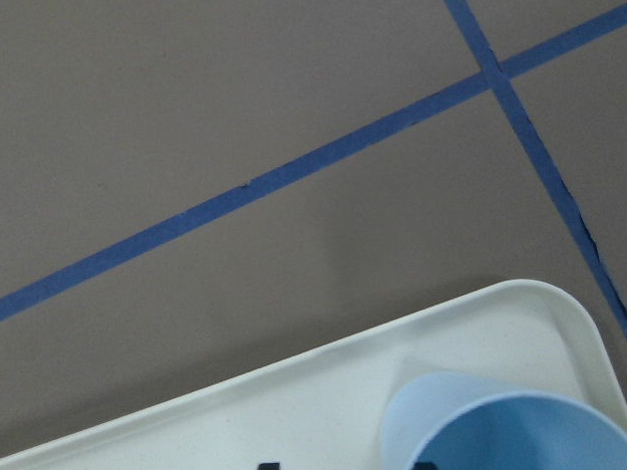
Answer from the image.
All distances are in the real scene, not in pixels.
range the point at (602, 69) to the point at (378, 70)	11.1 centimeters
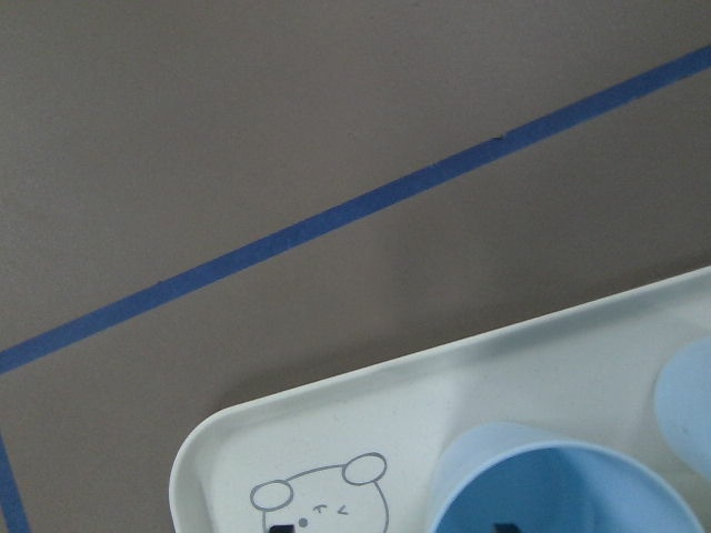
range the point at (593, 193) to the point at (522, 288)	5.3 centimeters
